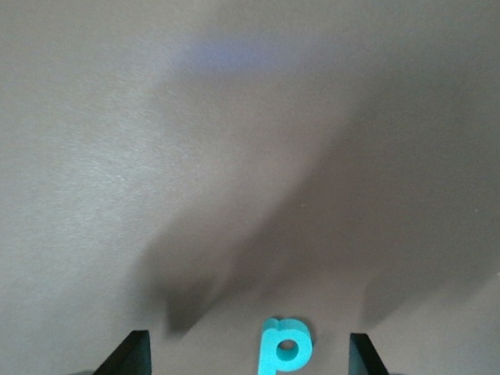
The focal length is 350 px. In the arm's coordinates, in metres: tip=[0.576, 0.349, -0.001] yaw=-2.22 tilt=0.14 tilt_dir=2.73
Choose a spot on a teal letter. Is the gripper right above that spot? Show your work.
Teal letter: pixel (275, 358)
Where the gripper would land: (253, 334)
Offset right in the image ~ 0.010 m
Offset up in the image ~ -0.007 m
Image right, in the arm's axes = (cos(yaw), sin(yaw)) = (cos(-2.22), sin(-2.22)) = (-0.605, -0.797)
Image up, in the arm's axes = (-sin(yaw), cos(yaw)) = (0.797, -0.605)
Move = offset right * image right + offset up * image up = 0.010 * (-0.605, -0.797) + (-0.007) * (0.797, -0.605) = (-0.012, -0.004) m
Goal = tip + move = (0.576, 0.349) + (-0.012, -0.004) = (0.564, 0.345) m
Distance to move = sqrt((-0.012)**2 + (-0.004)**2) = 0.013 m
Lined up (within 0.02 m)? 0.013 < 0.02, so yes
